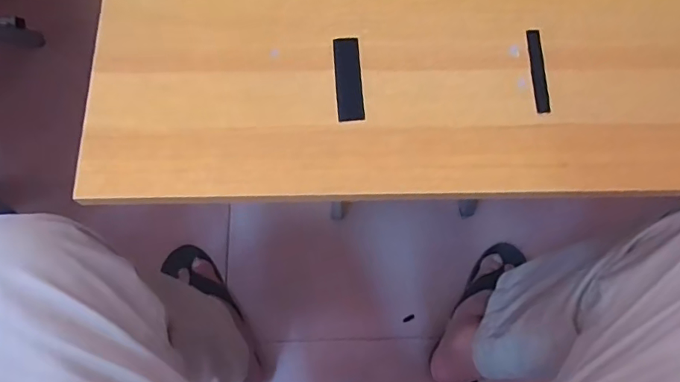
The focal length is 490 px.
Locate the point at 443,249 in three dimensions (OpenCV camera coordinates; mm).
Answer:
(177, 101, 842)

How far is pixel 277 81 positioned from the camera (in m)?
0.366

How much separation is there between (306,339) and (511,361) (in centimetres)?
33.4

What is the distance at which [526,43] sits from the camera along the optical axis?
377mm

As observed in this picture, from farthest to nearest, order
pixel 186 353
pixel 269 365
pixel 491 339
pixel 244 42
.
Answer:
1. pixel 269 365
2. pixel 491 339
3. pixel 186 353
4. pixel 244 42

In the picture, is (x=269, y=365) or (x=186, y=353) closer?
(x=186, y=353)

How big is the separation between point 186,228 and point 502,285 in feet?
1.648

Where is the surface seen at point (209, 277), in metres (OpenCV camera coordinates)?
(-0.207, 0.137, 0.780)

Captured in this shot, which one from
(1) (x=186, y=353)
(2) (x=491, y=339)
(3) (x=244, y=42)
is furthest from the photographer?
(2) (x=491, y=339)

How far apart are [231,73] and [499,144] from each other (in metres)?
0.203

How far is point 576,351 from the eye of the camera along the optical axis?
0.423 meters

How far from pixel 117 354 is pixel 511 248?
66.8cm

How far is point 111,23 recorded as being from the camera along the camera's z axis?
1.219 ft

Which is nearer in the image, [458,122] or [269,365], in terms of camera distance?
[458,122]

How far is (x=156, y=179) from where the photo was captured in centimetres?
33.7

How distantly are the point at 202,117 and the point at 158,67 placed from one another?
5.3cm

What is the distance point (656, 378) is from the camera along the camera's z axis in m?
0.374

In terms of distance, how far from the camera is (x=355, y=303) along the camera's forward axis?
81.6cm

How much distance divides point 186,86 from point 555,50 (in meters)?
0.281

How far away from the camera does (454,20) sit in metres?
0.383

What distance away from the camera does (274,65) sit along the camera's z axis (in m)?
0.371

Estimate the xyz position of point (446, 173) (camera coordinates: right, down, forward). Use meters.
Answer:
(0.074, -0.012, 0.341)

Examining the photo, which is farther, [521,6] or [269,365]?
[269,365]
